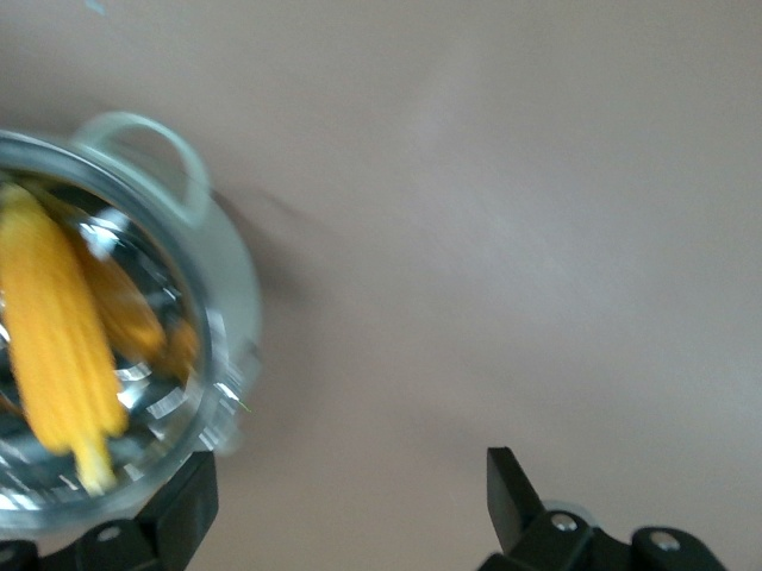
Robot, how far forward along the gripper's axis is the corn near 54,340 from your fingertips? 0.110 meters
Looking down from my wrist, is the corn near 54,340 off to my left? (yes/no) yes
